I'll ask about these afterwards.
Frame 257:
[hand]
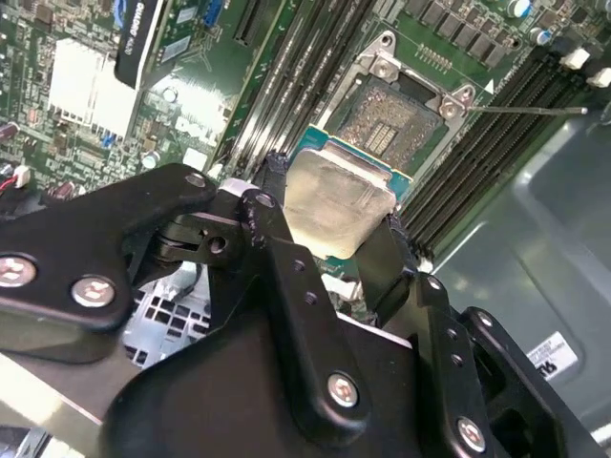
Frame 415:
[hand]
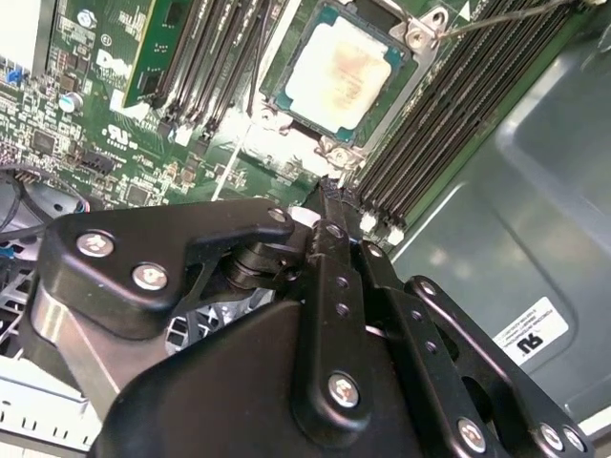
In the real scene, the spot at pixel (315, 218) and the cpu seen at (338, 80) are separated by 0.085 m, point to point.
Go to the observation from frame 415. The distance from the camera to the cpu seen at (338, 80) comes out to 0.189 m.
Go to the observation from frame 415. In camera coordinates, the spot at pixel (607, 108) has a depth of 0.154 m.
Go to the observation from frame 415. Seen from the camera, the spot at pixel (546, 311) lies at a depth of 0.138 m.
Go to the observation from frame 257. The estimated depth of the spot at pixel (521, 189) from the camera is 0.237 m.
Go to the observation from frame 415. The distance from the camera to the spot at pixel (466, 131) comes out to 0.206 m.
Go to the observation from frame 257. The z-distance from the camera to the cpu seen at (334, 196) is 0.142 m.
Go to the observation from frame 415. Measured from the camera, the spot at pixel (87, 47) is 0.189 m away.
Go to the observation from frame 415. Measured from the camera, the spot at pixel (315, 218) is 0.143 m away.
